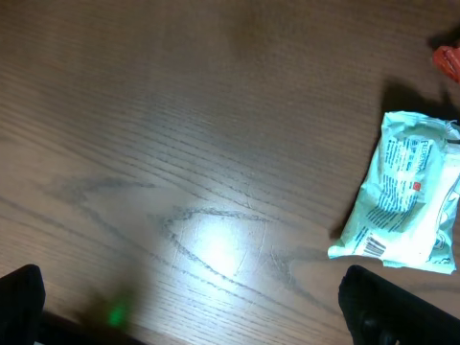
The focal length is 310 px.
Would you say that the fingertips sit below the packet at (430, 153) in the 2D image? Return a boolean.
true

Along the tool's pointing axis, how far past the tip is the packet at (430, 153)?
approx. 10.9 cm

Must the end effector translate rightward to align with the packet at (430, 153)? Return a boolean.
true

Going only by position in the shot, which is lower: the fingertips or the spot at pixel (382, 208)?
the fingertips

